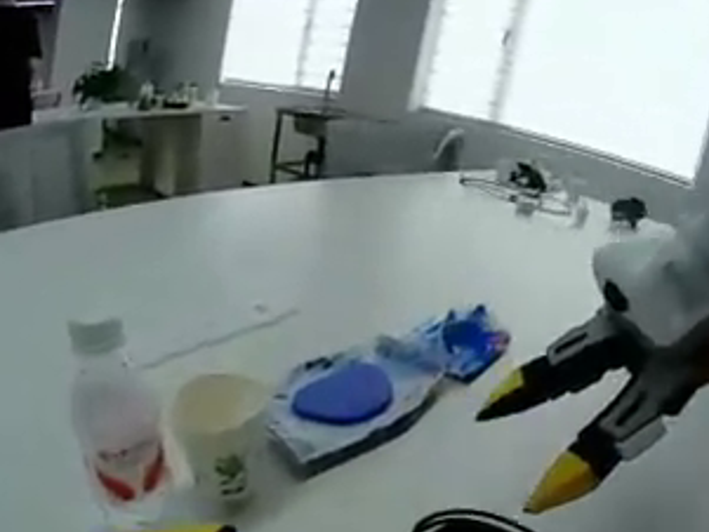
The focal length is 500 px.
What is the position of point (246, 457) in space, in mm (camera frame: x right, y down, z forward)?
(-83, 133, 333)

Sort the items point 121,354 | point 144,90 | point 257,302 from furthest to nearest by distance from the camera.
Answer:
point 144,90 → point 257,302 → point 121,354

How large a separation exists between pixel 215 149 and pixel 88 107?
1.069 m

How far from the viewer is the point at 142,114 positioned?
2984 mm

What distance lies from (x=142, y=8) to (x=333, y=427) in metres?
6.930

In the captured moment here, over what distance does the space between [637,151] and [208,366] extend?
7.583 ft

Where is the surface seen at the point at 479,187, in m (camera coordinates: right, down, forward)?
(0.417, -0.273, 1.643)

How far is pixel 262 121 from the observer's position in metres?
4.002

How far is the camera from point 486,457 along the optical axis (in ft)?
1.366

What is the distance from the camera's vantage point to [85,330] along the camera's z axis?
237mm

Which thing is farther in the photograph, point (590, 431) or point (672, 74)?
point (672, 74)

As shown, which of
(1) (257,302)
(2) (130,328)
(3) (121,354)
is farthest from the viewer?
(1) (257,302)

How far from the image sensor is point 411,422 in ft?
1.515

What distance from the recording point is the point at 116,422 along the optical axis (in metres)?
0.249

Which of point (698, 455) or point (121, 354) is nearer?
point (121, 354)

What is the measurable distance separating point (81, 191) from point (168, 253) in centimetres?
54.2

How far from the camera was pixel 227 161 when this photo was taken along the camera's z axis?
357.1 cm

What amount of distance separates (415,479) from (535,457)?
0.123 meters

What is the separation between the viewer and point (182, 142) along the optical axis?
353.8cm

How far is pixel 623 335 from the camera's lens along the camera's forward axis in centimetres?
29.5

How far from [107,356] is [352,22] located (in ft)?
11.233

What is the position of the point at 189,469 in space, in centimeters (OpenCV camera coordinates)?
(-14.6, 16.1, 37.5)

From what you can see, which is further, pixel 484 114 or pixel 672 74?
pixel 484 114
